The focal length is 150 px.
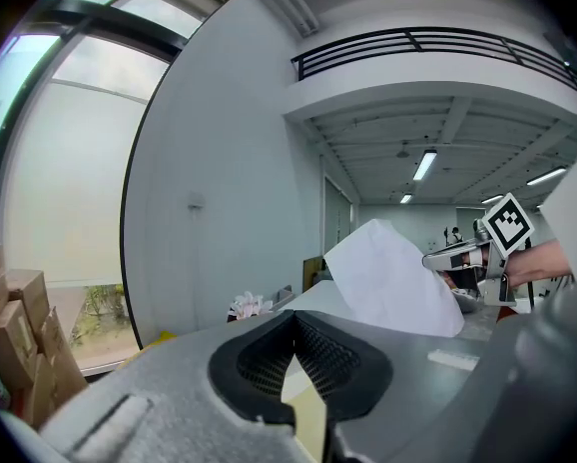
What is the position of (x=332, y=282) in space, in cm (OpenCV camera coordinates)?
(29.1, 33.2, 93.0)

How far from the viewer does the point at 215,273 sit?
2.927ft

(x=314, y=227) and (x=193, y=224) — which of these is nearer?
(x=193, y=224)

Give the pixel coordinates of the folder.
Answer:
[310, 417]

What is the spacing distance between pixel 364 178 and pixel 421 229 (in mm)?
2967

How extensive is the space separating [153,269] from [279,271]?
1.077 m

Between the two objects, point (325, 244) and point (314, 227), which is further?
point (325, 244)

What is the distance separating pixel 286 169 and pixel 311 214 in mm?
793

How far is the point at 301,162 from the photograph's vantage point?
6.056 feet

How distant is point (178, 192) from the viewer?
2.293 feet

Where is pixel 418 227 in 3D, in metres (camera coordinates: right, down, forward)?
(4.507, -0.183, 4.262)

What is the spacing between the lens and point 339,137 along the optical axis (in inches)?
84.84

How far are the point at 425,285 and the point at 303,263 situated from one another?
172.7 centimetres

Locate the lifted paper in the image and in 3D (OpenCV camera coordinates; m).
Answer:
(392, 280), at (0.199, 0.092, 0.245)

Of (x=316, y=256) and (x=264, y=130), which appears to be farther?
(x=316, y=256)

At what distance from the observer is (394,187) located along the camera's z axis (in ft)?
12.769

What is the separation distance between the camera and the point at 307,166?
199.7 cm

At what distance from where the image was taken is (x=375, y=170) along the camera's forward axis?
3.091 m

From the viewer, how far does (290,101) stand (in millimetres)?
1402
